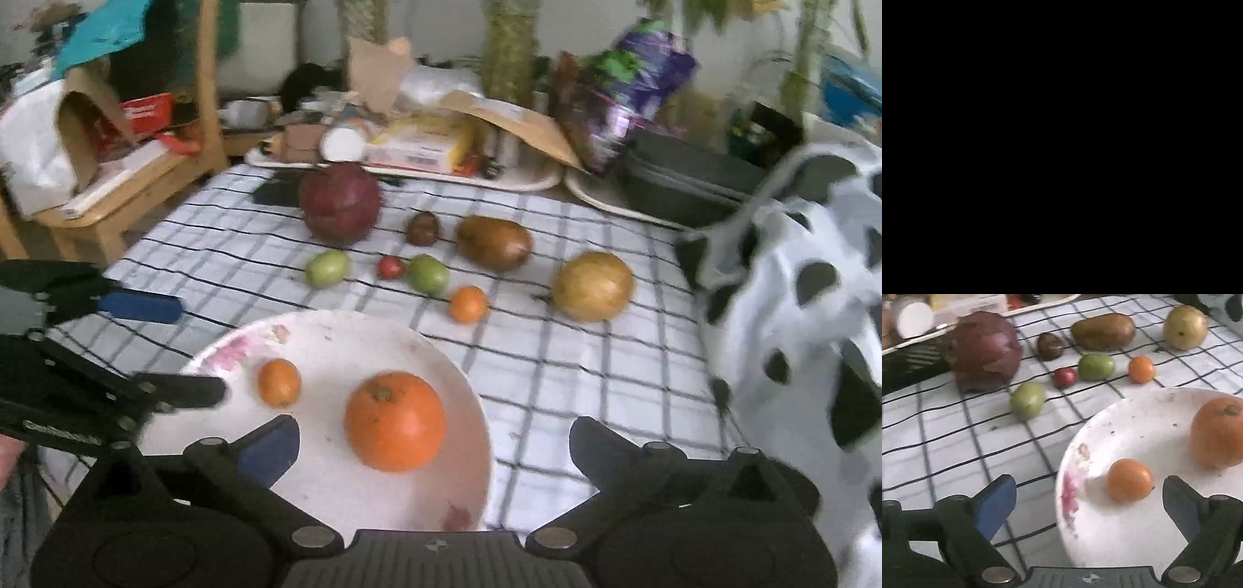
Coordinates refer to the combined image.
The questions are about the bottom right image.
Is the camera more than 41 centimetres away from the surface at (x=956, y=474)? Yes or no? no
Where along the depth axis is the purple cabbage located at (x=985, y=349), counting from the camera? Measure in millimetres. 264
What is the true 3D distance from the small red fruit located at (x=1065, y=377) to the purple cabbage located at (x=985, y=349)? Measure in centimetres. 8
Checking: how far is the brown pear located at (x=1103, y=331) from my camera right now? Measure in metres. 0.33
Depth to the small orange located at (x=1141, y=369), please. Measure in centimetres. 30
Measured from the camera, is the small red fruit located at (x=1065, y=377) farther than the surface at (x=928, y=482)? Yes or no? yes
